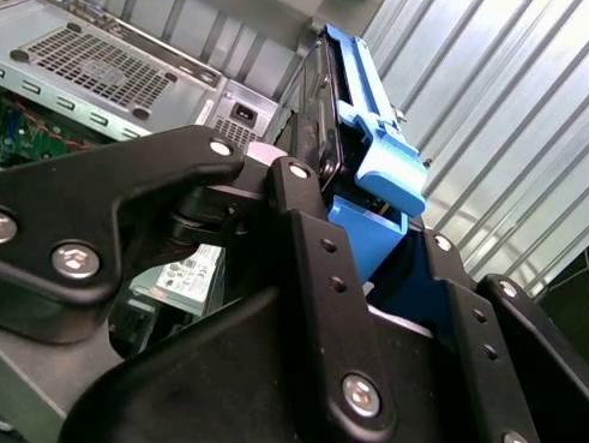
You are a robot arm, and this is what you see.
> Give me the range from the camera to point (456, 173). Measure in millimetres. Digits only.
514
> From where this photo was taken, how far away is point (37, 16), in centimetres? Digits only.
35.3
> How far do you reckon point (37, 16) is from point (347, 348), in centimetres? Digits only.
38.8
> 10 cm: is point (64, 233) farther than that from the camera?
No
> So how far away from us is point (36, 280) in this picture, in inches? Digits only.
2.5
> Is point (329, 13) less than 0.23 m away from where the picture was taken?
No
